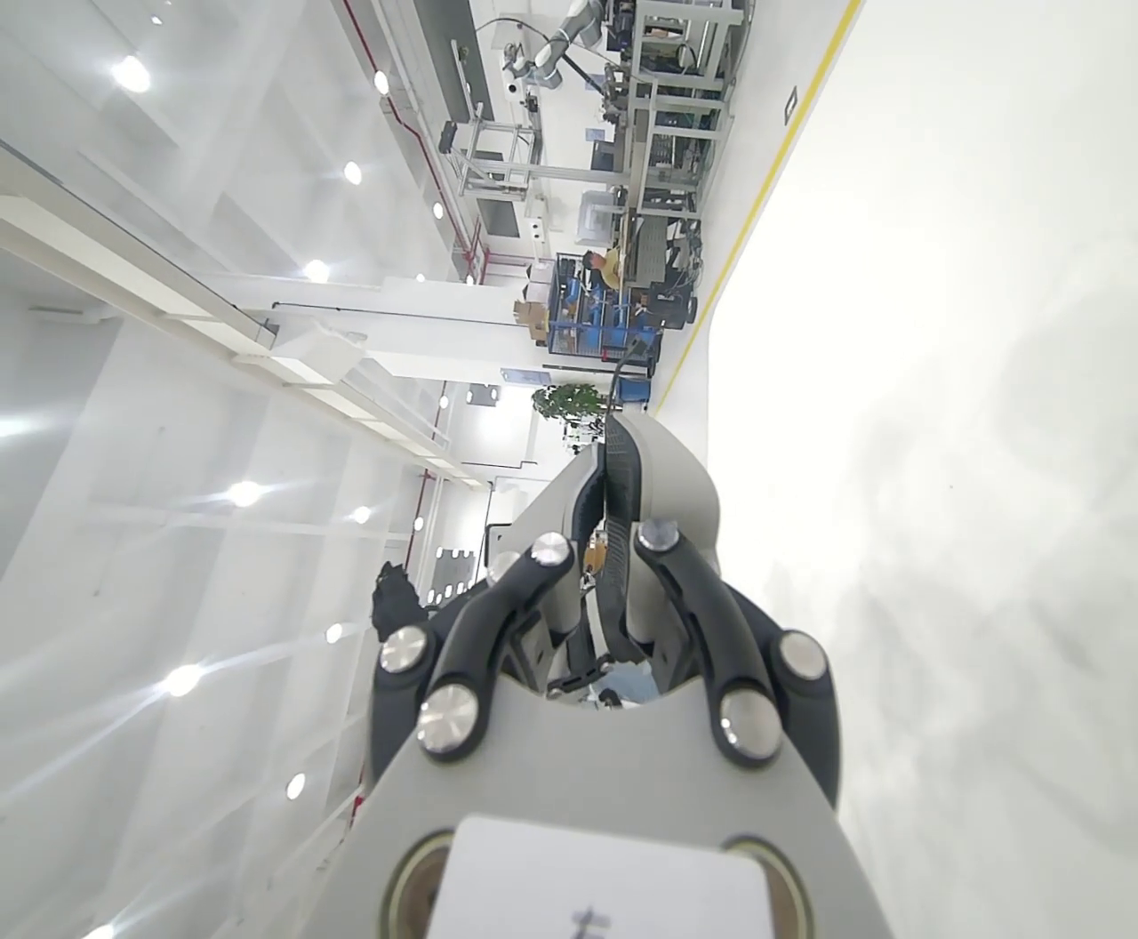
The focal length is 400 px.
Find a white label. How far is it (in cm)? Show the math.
Pixel: (516, 878)
Endpoints: (444, 877), (764, 877)
Apparent size = 764 − 444 = 320 px
Actual size ≈ 3.5 cm
Distance = focal length × actual size / apparent size = 400 × 3.5 / 320 = 4.4 cm
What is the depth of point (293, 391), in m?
4.641
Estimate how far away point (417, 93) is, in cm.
512.5
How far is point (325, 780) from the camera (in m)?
4.764
